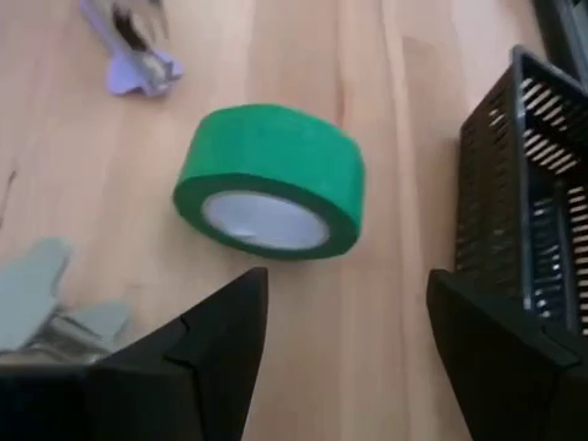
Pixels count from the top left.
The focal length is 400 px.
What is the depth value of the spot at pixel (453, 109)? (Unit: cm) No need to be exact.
24

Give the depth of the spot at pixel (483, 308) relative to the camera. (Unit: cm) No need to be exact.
8

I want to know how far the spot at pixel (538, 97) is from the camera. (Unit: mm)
207

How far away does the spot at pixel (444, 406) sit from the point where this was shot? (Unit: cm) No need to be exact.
17

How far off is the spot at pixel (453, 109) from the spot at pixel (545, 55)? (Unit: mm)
144

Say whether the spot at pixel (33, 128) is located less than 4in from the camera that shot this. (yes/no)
No.

